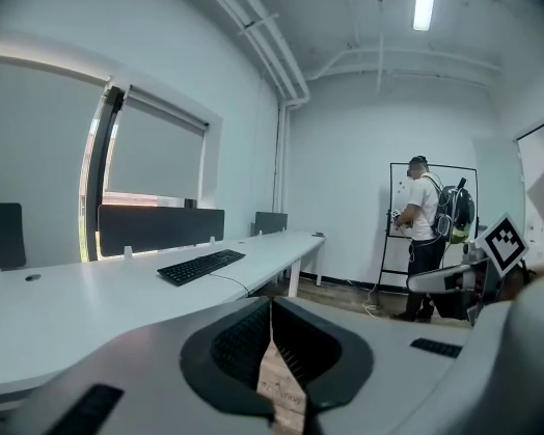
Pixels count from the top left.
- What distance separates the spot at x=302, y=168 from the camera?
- 2.255 m
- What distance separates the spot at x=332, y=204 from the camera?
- 2.112 m
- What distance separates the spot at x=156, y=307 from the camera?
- 0.301 m
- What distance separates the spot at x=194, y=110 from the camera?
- 0.978 m
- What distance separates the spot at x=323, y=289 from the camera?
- 1.954 m
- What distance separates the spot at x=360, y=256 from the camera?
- 1.974 m
